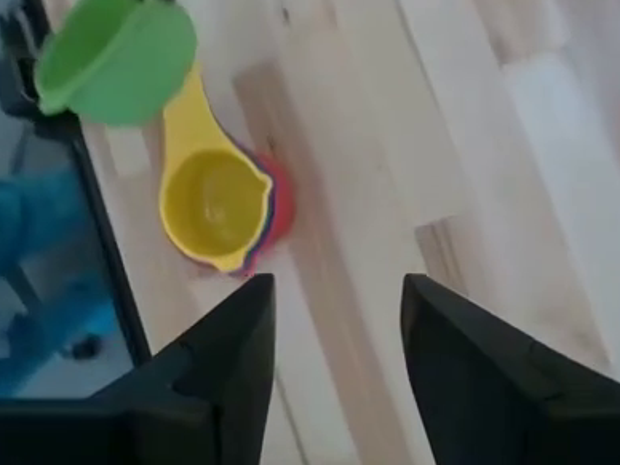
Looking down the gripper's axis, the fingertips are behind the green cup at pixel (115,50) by 113 millimetres.
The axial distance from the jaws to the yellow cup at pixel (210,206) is 258 millimetres.
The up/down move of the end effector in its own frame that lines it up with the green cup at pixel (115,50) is 43 millimetres up.
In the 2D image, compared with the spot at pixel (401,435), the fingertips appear higher.
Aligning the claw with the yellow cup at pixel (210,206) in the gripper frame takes 72 millimetres left and 74 millimetres down.
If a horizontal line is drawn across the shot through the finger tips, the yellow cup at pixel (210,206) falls above it.
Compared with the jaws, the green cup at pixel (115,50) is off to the left.
